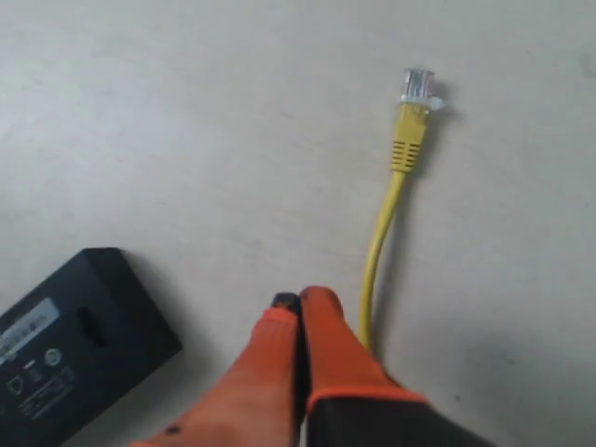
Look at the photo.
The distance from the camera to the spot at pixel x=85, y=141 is 21.2 centimeters.
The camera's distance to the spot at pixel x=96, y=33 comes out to 21.8 centimeters.
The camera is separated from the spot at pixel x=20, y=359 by 17.3 centimeters.
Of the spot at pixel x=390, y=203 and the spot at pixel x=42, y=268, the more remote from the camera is the spot at pixel x=42, y=268.
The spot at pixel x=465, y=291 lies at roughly 17.7 centimeters from the camera.
